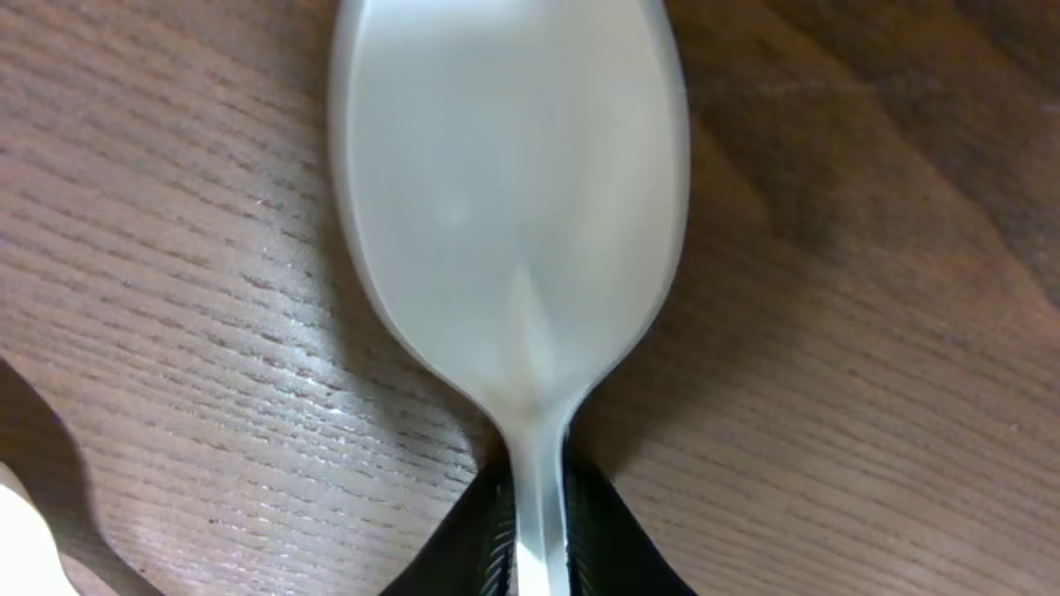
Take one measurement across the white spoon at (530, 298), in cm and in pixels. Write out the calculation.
Real size ≈ 4.0 cm
Edges: (371, 298), (663, 298)
Size in the image = 663 - 371 = 292 px
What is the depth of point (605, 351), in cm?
7.8
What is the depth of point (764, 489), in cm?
9.9
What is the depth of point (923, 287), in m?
0.080
